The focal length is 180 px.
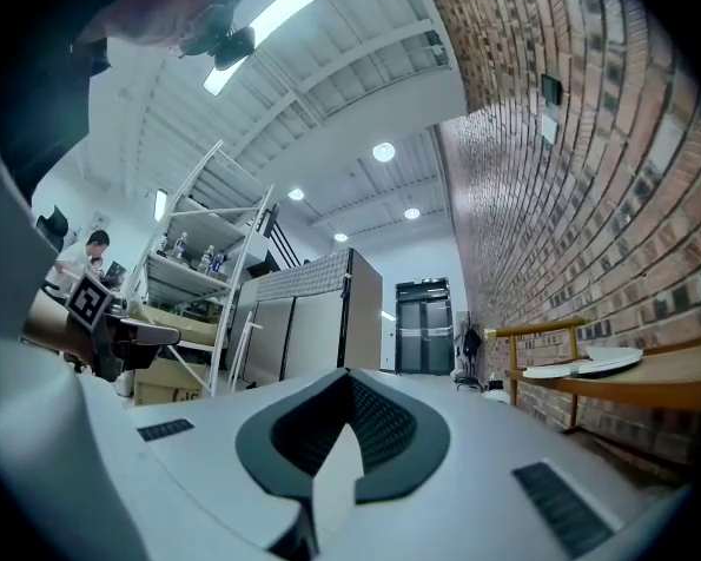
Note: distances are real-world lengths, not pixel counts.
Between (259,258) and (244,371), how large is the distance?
2566mm

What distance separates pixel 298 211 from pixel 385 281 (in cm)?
457.8

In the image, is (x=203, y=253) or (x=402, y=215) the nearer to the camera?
(x=203, y=253)

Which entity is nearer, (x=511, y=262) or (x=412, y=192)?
(x=511, y=262)

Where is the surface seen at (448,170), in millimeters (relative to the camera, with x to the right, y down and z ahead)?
(2266, -2548, 3411)

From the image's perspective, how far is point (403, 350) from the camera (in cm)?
573.0

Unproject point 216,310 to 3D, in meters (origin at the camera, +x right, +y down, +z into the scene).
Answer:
(-3.294, 0.744, 3.713)

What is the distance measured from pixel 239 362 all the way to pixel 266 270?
3.741 meters

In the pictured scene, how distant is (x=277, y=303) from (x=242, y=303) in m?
1.274

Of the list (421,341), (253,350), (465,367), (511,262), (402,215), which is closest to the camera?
(511,262)

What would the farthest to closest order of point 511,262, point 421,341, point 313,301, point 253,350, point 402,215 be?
point 402,215, point 421,341, point 253,350, point 313,301, point 511,262

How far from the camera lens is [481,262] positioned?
89.67 inches

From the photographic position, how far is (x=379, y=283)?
2499 millimetres

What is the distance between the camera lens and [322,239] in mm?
8046

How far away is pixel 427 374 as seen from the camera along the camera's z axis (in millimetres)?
5052

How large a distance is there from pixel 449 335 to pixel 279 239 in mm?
5955

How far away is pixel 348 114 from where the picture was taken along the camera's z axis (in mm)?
1224

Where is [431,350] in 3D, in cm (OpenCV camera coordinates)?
(265.1, 229.1, 527.9)

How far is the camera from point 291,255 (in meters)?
5.304

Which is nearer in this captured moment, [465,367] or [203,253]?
[203,253]

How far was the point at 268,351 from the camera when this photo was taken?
221.1cm

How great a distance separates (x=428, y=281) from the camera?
597.3 centimetres

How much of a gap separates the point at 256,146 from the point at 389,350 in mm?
6295
